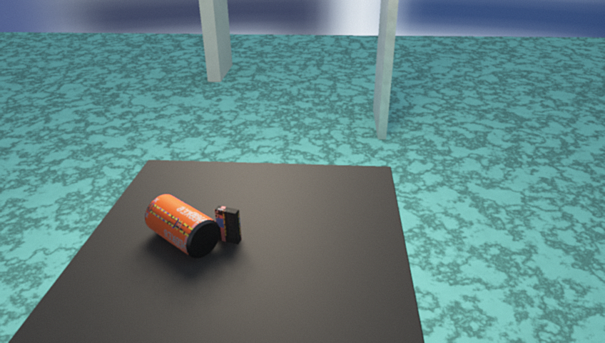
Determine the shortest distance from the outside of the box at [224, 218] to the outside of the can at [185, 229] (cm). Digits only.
0.6

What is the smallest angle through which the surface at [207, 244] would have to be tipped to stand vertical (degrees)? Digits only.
0

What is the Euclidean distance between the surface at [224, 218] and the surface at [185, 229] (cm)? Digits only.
6.8

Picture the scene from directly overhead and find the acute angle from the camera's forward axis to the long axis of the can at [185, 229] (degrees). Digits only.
49

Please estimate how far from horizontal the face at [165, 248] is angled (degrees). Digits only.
0

